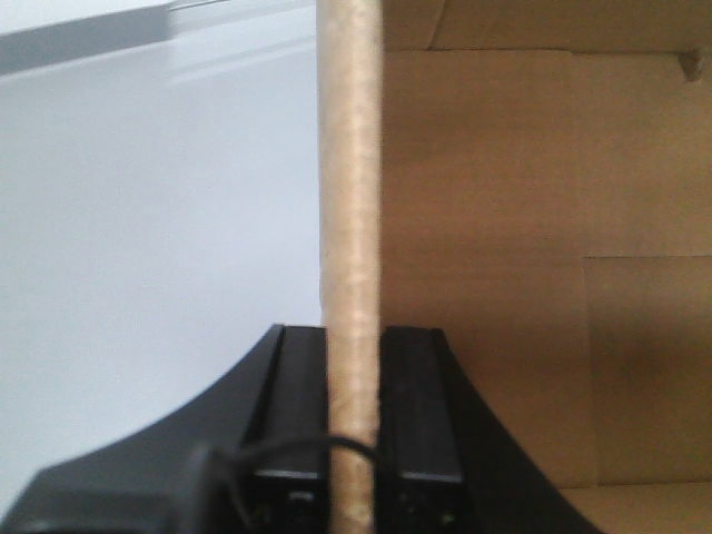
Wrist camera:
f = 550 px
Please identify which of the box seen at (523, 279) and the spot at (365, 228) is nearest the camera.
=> spot at (365, 228)
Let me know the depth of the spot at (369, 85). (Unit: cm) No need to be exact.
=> 10
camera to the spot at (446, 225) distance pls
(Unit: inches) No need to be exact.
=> 13
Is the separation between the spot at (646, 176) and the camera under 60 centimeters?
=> yes
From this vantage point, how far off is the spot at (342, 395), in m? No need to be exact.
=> 0.09
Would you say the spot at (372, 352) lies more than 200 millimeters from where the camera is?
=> no
